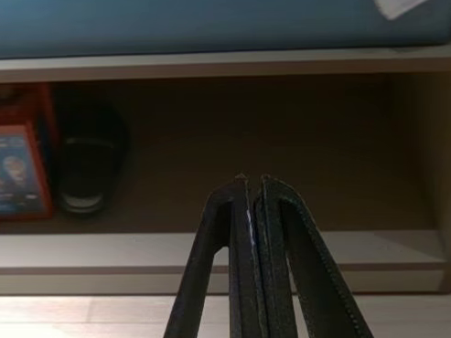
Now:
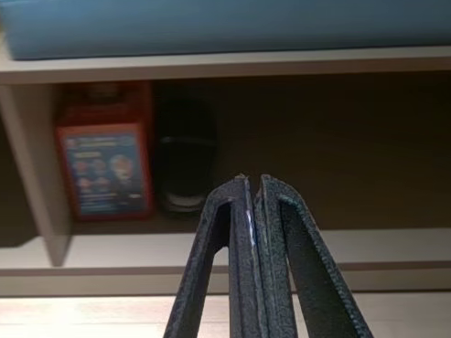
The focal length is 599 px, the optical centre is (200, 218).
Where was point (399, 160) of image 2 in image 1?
[305, 163]
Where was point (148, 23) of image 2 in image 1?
[2, 26]
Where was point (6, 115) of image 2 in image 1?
out of view
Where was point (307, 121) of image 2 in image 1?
[222, 124]
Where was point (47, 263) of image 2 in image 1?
out of view
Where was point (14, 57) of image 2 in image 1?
out of view
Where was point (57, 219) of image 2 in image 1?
out of view
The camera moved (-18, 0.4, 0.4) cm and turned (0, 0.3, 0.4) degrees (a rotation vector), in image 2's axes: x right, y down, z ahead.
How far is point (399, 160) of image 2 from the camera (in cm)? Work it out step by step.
Same point in image 1: (305, 163)
Lens distortion: small
Without the rotation = (305, 163) rotated by (0, -0.3, -0.4) degrees = (301, 162)
Parallax in x = 301 − 399 = -98 px
Pixels from centre = 301 − 200 = 101 px
Depth = (focal length × move right − pixels from centre × move ahead) ÷ parallax = (599 × (-18) − 101 × 0.4) ÷ (-98) = (-10782 − 40.4) ÷ (-98) = -10822.4 ÷ (-98) = 110.4 cm
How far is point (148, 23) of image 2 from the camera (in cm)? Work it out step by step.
Same point in image 1: (2, 26)
Lens distortion: small
Without the rotation = (2, 26) rotated by (0, -0.3, -0.4) degrees = (-3, 27)
Parallax in x = -3 − 148 = -151 px
Pixels from centre = -3 − 200 = -203 px
Depth = (focal length × move right − pixels from centre × move ahead) ÷ parallax = (599 × (-18) − (-203) × 0.4) ÷ (-151) = (-10782 − (-81.2)) ÷ (-151) = -10700.8 ÷ (-151) = 70.9 cm
